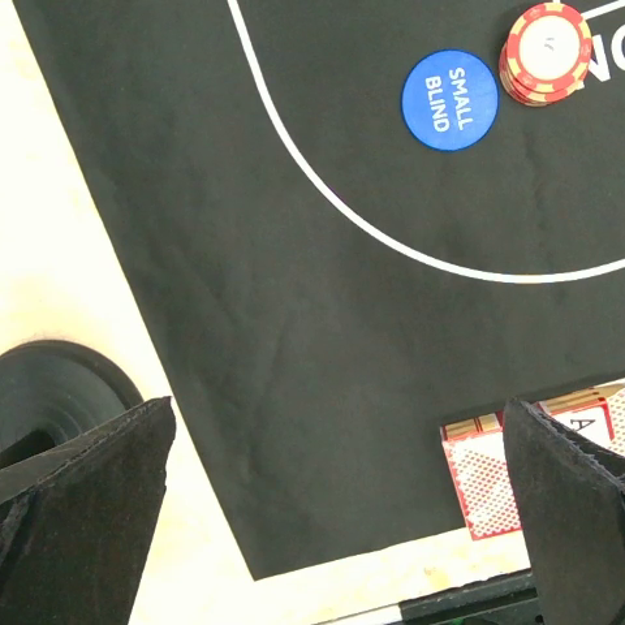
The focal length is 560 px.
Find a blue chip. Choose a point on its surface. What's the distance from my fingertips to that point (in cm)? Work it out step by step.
Where the fingertips would meet: at (337, 409), depth: about 14.8 cm
Blue chip: at (449, 91), depth: about 28.1 cm
Ahead = object depth - fingertip depth = 28.1 - 14.8 = 13.3 cm
Right of the fingertips: about 4.9 cm
Down from the fingertips: about -13.8 cm
Straight-line distance = sqrt(ahead^2 + right^2 + down^2) = sqrt(13.3^2 + 4.9^2 + (-13.8)^2) = 19.8 cm
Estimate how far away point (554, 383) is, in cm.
31.7
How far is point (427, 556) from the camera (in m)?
0.346
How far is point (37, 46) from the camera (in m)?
0.289
